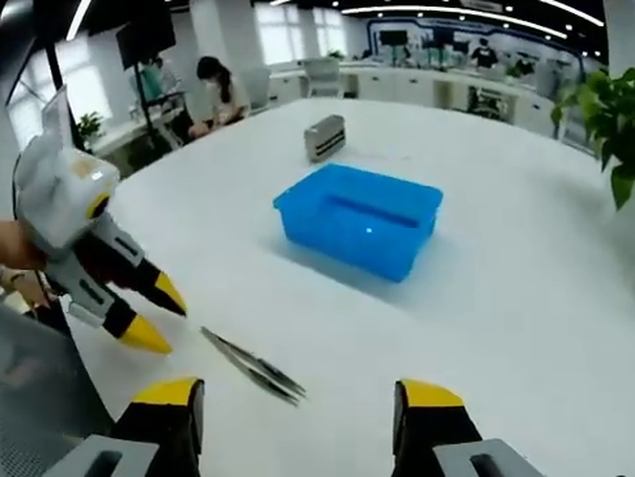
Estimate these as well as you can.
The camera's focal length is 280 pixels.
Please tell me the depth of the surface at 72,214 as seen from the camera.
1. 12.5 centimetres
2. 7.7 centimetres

1

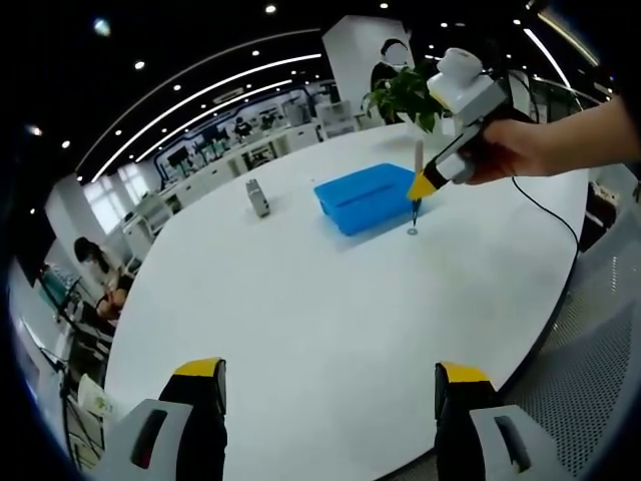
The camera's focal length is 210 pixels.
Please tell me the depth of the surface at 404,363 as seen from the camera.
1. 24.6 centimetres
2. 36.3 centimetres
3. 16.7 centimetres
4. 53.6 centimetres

3

